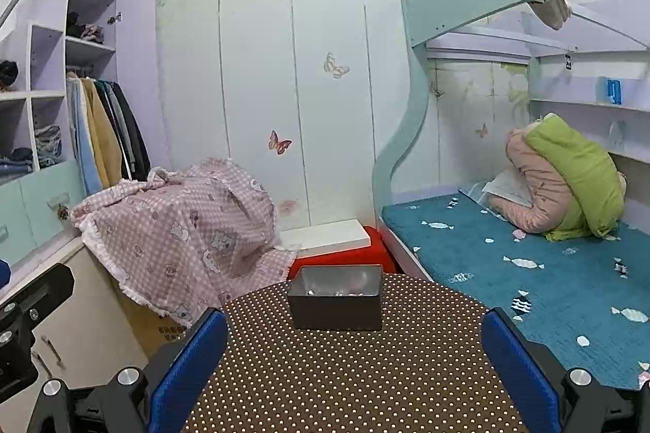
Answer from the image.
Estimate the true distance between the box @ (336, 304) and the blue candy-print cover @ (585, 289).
93.5 cm.

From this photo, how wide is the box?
14.2 cm.

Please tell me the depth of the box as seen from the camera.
46.1 cm.

